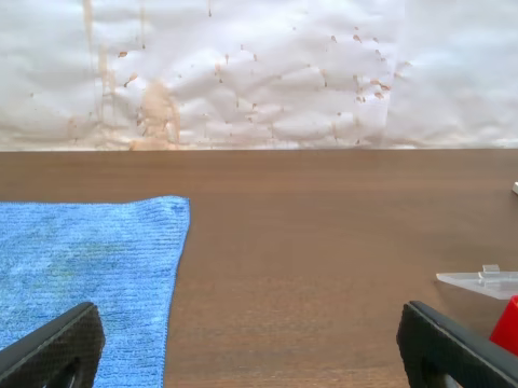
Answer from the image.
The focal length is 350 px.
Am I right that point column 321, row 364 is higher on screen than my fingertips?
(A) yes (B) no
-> (B) no
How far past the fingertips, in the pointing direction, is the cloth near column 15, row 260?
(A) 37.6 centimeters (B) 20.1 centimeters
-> (B) 20.1 centimeters
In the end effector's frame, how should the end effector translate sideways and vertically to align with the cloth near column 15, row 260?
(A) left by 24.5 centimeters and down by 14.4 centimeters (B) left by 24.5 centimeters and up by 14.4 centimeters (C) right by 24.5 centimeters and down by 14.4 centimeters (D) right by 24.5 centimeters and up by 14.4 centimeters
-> (A) left by 24.5 centimeters and down by 14.4 centimeters
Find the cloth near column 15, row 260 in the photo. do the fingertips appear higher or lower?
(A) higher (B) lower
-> (B) lower
